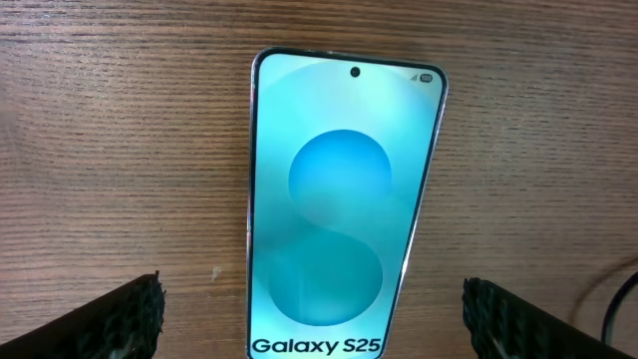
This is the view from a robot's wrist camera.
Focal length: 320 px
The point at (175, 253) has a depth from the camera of 14 cm.
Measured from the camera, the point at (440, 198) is 15 cm away.
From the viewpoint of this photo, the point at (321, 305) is 15 cm away.
